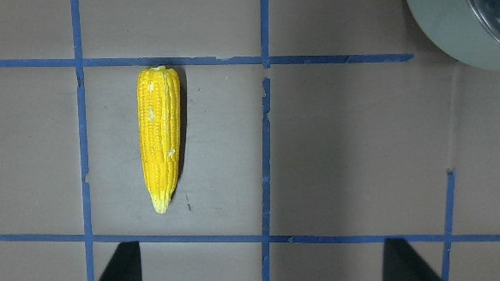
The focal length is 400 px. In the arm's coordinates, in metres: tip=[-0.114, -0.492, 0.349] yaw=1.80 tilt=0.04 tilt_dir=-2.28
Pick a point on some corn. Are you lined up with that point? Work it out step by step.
Corn: at (159, 81)
Where the gripper would land: (246, 129)
Error right in the picture ≈ -0.099 m
Error up in the picture ≈ 0.063 m
Picture right, in the arm's axes = (cos(yaw), sin(yaw)) = (cos(1.80), sin(1.80)) = (-0.227, 0.974)
Picture up, in the arm's axes = (-sin(yaw), cos(yaw)) = (-0.974, -0.227)
Move = error right × picture right + error up × picture up = -0.099 × (-0.227, 0.974) + 0.063 × (-0.974, -0.227) = (-0.039, -0.111) m
Goal = tip + move = (-0.114, -0.492) + (-0.039, -0.111) = (-0.153, -0.603) m
Length of the move = √((-0.039)² + (-0.111)²) = 0.118 m
Lined up (within 0.02 m)? 0.118 ≥ 0.02, so no
